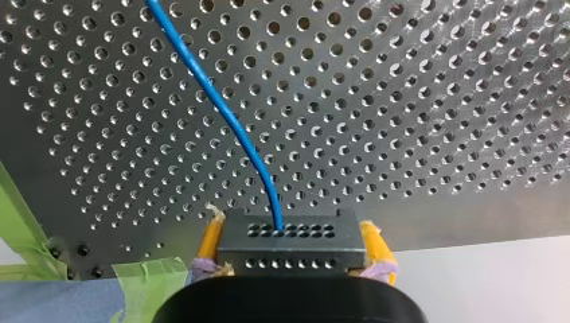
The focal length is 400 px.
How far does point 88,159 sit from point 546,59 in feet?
1.127

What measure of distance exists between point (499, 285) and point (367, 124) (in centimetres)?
22.8

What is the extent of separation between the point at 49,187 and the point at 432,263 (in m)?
0.347

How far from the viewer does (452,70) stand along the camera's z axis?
280 mm

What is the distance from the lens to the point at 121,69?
283mm

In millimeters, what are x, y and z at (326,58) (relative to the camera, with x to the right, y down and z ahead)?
(27, -78, 277)

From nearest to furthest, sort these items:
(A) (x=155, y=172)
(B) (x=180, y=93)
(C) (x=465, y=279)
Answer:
(B) (x=180, y=93) < (A) (x=155, y=172) < (C) (x=465, y=279)

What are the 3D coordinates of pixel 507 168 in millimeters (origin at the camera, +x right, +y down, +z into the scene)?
(176, -3, 323)

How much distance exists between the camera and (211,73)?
0.283 m

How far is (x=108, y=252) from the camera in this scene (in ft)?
1.242

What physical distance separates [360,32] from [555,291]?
0.333 metres

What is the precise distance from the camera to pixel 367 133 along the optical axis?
0.308 m

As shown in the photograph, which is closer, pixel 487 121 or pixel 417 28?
pixel 417 28

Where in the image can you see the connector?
(289, 255)

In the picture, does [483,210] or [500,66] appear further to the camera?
[483,210]

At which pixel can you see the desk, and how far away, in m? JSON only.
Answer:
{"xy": [430, 101], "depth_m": 0.293}

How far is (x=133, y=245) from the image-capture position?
1.228 feet

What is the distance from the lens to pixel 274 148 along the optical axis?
1.041ft

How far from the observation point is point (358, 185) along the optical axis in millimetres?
334
